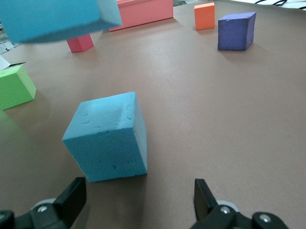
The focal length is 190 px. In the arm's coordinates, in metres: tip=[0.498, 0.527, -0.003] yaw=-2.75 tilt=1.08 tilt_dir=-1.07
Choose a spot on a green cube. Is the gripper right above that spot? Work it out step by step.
Green cube: at (16, 88)
Where the gripper would land: (144, 188)
Error right in the image ~ -0.260 m
Error up in the image ~ 0.234 m
Image right, in the arm's axes = (cos(yaw), sin(yaw)) = (cos(-2.75), sin(-2.75)) = (-0.924, -0.382)
Image up, in the arm's axes = (-sin(yaw), cos(yaw)) = (0.382, -0.924)
Move = error right * image right + error up * image up = -0.260 * (-0.924, -0.382) + 0.234 * (0.382, -0.924) = (0.330, -0.117) m
New position = tip + move = (0.498, 0.527) + (0.330, -0.117) = (0.828, 0.410) m
Distance to move = sqrt(0.330**2 + (-0.117)**2) = 0.350 m
Lined up (within 0.02 m)? 0.350 >= 0.02, so no
